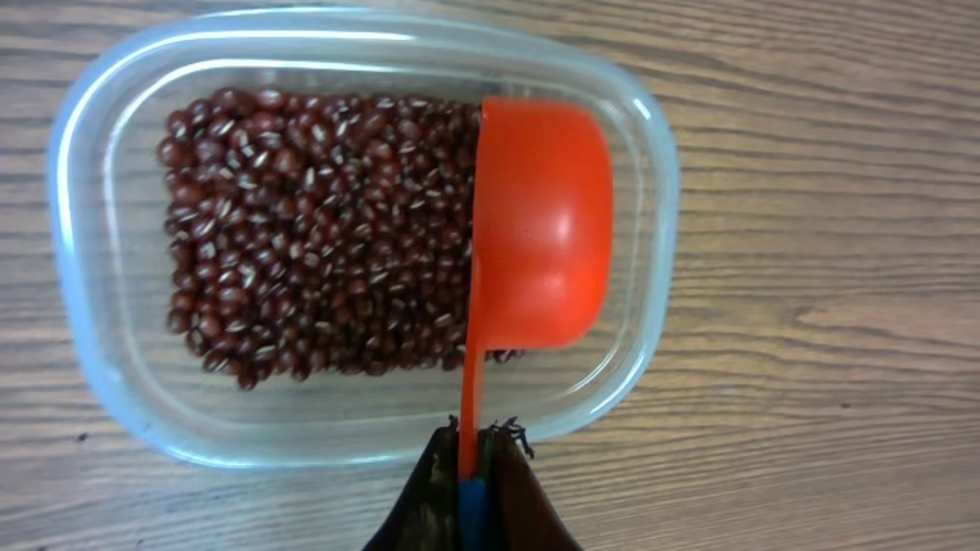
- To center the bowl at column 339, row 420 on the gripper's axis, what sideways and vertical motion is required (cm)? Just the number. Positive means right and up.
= (-6.4, -7.6)
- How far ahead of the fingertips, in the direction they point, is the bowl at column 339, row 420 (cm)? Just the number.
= 9.7
